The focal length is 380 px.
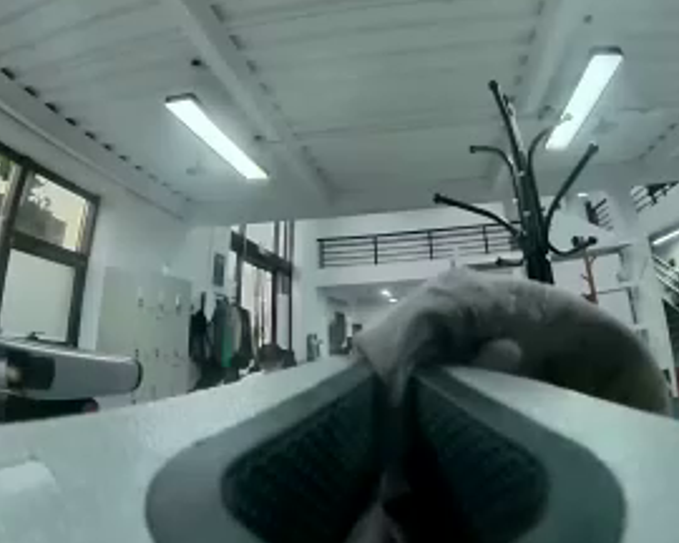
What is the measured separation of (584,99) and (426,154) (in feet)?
5.606

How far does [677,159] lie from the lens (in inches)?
128.77

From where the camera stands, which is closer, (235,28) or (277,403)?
(277,403)

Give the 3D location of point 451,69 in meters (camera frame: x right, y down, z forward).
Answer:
(0.730, -1.331, 2.192)

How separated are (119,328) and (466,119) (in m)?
3.586

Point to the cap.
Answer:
[504,323]

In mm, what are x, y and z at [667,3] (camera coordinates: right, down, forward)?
(1951, -1501, 1356)

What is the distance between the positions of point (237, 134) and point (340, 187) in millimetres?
1429

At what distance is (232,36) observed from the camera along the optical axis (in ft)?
6.374

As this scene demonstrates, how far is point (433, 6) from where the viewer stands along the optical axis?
166.3cm

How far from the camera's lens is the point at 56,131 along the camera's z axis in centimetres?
278.8

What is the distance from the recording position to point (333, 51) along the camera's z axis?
2.070 metres

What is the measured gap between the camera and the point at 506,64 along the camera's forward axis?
2.104 metres

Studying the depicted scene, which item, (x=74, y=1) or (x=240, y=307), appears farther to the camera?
(x=240, y=307)

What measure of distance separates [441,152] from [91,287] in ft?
11.999

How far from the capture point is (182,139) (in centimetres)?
319.0

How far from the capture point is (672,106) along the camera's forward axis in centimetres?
231.6

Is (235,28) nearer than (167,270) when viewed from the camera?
Yes

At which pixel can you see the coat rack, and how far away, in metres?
[536, 232], 0.711 metres
